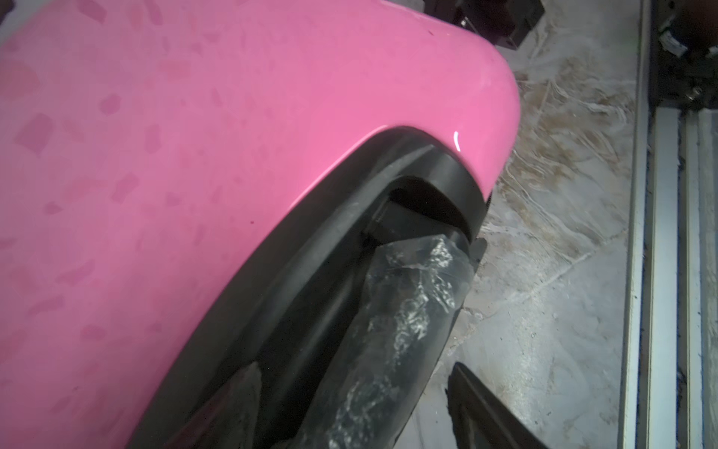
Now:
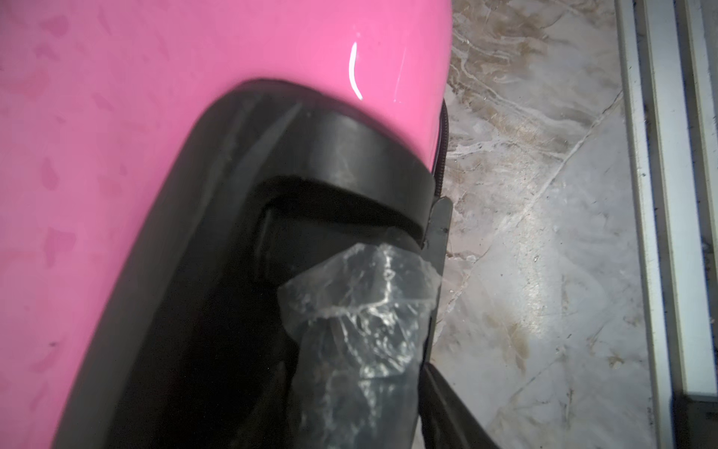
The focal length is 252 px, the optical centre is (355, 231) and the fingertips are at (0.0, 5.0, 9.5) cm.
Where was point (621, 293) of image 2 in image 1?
[601, 390]
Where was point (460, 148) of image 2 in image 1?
[490, 225]
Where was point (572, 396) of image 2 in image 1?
out of view
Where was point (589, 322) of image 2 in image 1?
[569, 407]
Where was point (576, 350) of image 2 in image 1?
[552, 429]
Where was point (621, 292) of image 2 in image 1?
[601, 390]
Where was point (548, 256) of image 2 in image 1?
[544, 337]
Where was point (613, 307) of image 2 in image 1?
[593, 400]
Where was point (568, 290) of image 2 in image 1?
[555, 372]
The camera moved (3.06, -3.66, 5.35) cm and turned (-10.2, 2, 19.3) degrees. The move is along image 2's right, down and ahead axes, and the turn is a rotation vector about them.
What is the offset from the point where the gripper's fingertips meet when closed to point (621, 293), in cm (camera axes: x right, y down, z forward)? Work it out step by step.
Same point in image 1: (601, 390)
Lens distortion: small, but non-square pixels can throw off triangulation
Depth ~ 22.1 cm
Right of the camera ~ 23.5 cm
Down from the camera ~ 5.0 cm
From the fingertips = (right, down, depth) - fingertips = (23.5, 5.0, 22.1) - (0.0, 5.0, 9.5) = (23.5, 0.0, 12.6) cm
Between the fingers? no
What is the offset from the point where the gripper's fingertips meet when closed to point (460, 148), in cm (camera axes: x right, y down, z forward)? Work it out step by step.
Same point in image 1: (490, 225)
Lens distortion: small, but non-square pixels can throw off triangulation
Depth ~ 25.9 cm
Right of the camera ~ 10.9 cm
Down from the camera ~ -8.0 cm
From the fingertips = (right, down, depth) - fingertips = (10.9, -8.0, 25.9) - (0.0, 5.0, 9.5) = (10.9, -13.0, 16.4) cm
Between the fingers? no
